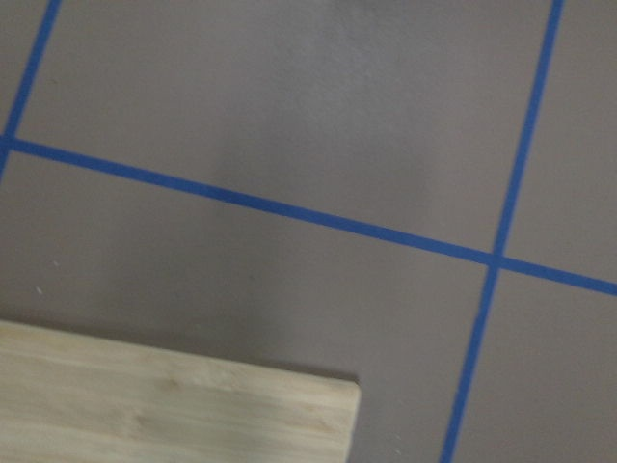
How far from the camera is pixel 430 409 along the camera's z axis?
36.2cm

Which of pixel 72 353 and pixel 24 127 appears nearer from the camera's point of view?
pixel 72 353

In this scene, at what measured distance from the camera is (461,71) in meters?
0.375

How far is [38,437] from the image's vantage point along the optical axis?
0.327m

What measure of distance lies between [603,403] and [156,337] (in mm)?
369

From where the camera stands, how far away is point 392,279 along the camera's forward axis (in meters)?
0.365

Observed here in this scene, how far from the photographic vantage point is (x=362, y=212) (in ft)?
1.202

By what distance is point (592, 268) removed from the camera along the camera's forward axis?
372 mm

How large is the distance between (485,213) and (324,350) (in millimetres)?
175

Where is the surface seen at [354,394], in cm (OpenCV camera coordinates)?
(3.6, 13.1, 35.2)

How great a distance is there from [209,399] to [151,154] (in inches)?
7.79

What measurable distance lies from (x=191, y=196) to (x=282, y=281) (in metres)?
0.101

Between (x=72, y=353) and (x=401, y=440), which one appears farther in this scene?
(x=401, y=440)

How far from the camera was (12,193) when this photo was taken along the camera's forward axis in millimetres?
354

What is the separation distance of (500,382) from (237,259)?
0.238m

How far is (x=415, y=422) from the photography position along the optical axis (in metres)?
0.361

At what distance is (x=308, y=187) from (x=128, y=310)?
17.2 cm

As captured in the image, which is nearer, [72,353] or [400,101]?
[72,353]

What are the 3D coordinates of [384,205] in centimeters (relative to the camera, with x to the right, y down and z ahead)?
(6.2, -2.0, 36.7)

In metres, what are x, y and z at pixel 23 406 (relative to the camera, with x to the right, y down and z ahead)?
(-0.211, 0.131, 0.327)

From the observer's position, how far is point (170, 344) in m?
0.348
